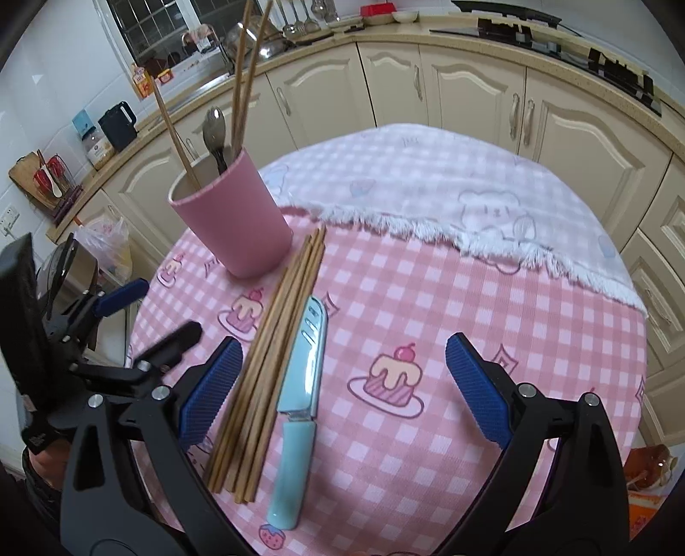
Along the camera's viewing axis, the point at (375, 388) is 17 cm out.
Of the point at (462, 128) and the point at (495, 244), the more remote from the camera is the point at (462, 128).
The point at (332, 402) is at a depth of 17 cm.
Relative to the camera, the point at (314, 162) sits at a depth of 34 cm.
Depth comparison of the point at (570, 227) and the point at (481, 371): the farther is the point at (570, 227).
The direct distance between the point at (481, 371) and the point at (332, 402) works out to 12 cm.
